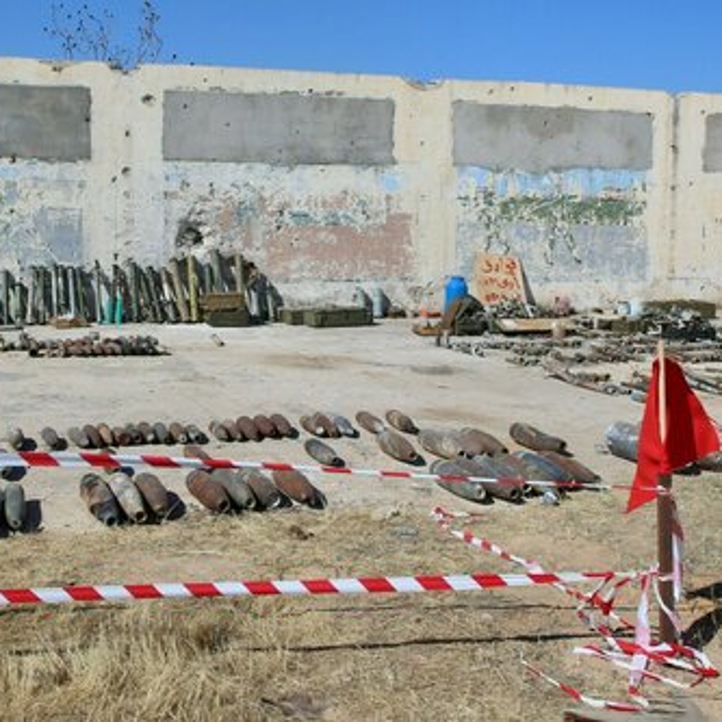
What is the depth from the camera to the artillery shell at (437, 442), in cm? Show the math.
Edges: (418, 442), (459, 445)
True span across the view: about 32.0 cm
Span in pixels = sqrt((459 - 418)^2 + (445 - 442)^2) = 41 px
Focal length: about 1080 px
Distance from the camera = focal length * true span / span in pixels = 1080 * 32.0 / 41 = 842.9 cm
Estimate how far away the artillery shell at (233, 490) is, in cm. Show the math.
Edges: (218, 469), (252, 509)
True span across the view: about 32.2 cm
Span in pixels = sqrt((252 - 218)^2 + (509 - 469)^2) = 52 px
Distance from the camera = focal length * true span / span in pixels = 1080 * 32.2 / 52 = 668.8 cm
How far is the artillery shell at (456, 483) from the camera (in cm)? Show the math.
Edges: (429, 466), (491, 498)
True span across the view: about 45.5 cm
Span in pixels = sqrt((491 - 429)^2 + (498 - 466)^2) = 70 px
Distance from the camera = focal length * true span / span in pixels = 1080 * 45.5 / 70 = 702.0 cm
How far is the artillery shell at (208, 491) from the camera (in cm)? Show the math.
Edges: (188, 472), (230, 511)
True span across the view: about 35.2 cm
Span in pixels = sqrt((230 - 188)^2 + (511 - 472)^2) = 57 px
Distance from the camera = focal length * true span / span in pixels = 1080 * 35.2 / 57 = 666.9 cm
